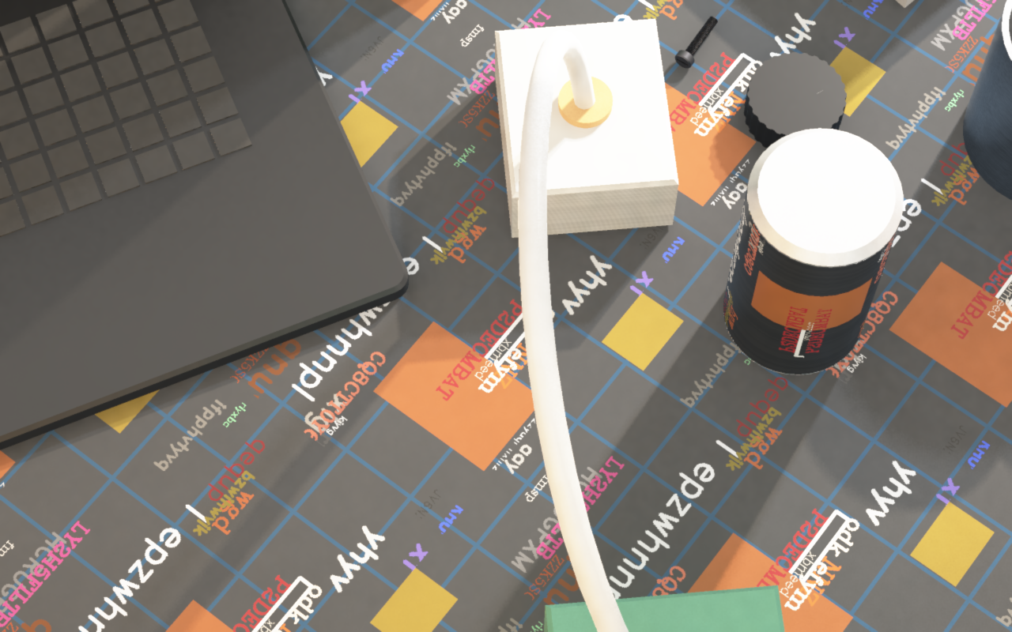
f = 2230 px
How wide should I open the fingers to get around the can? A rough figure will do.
64 millimeters

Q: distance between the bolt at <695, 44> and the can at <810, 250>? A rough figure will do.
210 millimeters

